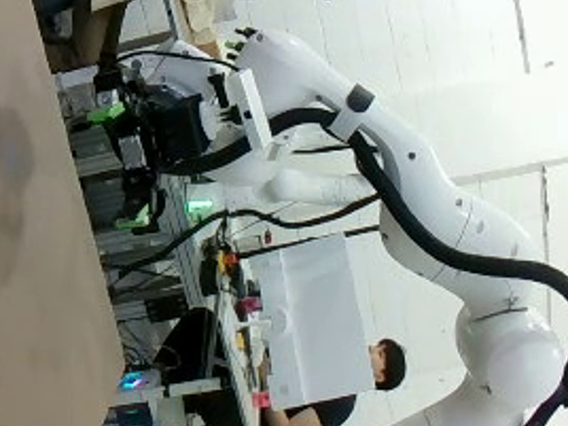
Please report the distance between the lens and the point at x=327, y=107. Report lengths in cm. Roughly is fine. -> 85cm
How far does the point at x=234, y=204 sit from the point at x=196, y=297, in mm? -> 357mm
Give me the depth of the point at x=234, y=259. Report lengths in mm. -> 3073mm
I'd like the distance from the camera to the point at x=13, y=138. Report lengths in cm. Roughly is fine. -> 76cm
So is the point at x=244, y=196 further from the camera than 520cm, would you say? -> Nope
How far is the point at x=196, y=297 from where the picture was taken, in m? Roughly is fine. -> 2.65m
